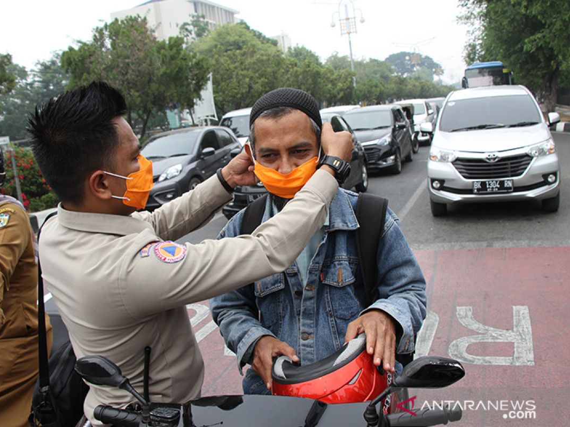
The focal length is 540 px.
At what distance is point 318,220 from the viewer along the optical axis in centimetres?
160

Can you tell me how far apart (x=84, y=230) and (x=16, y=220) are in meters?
0.77

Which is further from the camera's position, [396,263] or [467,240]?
[467,240]

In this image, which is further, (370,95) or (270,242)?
(370,95)

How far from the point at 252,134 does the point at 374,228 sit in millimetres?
551

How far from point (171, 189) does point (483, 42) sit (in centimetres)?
3386

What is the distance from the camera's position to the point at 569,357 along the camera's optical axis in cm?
369

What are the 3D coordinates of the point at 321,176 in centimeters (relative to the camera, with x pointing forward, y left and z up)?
(167, -11, 11)

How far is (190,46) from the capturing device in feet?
254

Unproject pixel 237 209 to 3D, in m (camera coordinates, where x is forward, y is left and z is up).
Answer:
(8.71, 0.77, 0.06)

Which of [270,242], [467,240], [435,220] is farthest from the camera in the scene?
[435,220]

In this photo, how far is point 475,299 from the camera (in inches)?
193

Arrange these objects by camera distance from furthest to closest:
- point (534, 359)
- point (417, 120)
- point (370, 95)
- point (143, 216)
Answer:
point (370, 95)
point (417, 120)
point (534, 359)
point (143, 216)

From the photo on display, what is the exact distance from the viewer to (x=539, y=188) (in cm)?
724

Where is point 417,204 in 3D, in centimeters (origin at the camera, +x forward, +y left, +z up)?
(934, -230, 16)

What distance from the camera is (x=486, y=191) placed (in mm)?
7318

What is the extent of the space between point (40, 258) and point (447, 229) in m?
6.48

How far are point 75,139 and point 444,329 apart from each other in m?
3.56

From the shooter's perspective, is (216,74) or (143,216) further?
(216,74)

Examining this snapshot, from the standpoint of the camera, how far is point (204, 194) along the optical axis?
231 centimetres

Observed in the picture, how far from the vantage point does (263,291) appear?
1903 millimetres

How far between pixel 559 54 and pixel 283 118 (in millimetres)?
22778

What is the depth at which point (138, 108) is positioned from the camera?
18.5 m
